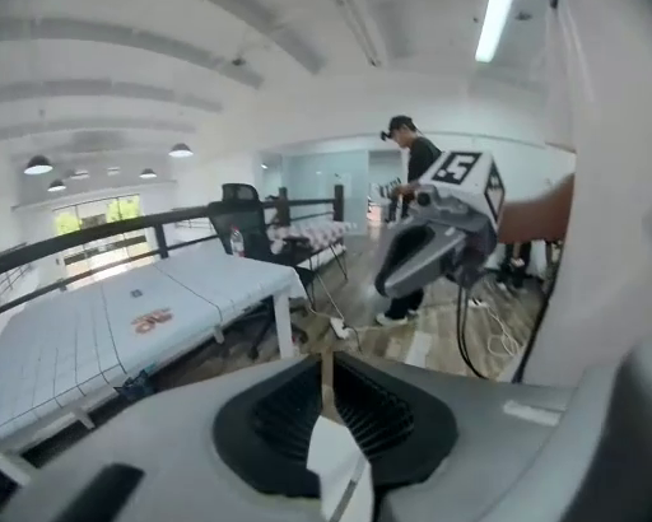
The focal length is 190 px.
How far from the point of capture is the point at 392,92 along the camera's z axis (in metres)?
2.63

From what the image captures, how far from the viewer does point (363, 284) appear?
2421 mm

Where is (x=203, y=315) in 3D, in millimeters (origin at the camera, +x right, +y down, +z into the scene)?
(-354, 157, 487)

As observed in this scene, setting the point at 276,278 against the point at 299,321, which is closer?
the point at 276,278

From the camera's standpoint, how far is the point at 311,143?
11.726ft

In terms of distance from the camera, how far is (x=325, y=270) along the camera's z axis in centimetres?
288.2

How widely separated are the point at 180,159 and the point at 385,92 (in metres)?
5.85

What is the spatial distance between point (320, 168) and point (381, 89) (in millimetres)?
1973

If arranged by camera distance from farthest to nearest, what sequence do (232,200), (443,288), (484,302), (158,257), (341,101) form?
(341,101) → (443,288) → (484,302) → (232,200) → (158,257)

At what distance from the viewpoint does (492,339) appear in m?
1.30

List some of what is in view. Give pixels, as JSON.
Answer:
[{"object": "table", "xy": [99, 334]}]

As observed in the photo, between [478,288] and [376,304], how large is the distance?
1.53 m

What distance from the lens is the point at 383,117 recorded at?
2.86 m

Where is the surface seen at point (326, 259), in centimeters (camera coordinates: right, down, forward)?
(1.1, -3.1, 310.3)

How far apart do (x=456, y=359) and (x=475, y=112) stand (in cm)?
355.6

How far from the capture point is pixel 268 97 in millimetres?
3415

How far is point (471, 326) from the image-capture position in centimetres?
150.3

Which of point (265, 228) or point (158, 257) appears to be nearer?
point (158, 257)
